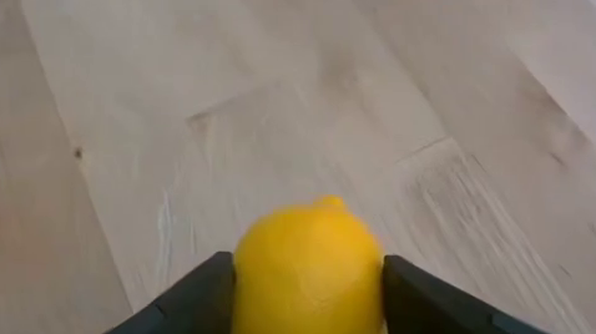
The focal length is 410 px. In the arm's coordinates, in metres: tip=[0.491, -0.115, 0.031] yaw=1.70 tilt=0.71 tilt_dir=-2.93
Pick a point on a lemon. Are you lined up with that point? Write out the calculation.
Lemon: pixel (308, 310)
Where the gripper would land if lowered straight down: (314, 270)
Offset right in the image ≈ -0.002 m
Offset up in the image ≈ -0.012 m
Image right, in the arm's axes = (cos(yaw), sin(yaw)) = (cos(1.70), sin(1.70)) = (-0.129, 0.992)
Image up, in the arm's axes = (-sin(yaw), cos(yaw)) = (-0.992, -0.129)
Move = offset right * image right + offset up * image up = -0.002 * (-0.129, 0.992) + (-0.012) * (-0.992, -0.129) = (0.012, 0.000) m
Target = tip + move = (0.491, -0.115) + (0.012, 0.000) = (0.503, -0.115) m
Distance to move = sqrt(0.012^2 + 0.000^2) = 0.012 m
Lined up (within 0.02 m)? 0.012 < 0.02, so yes
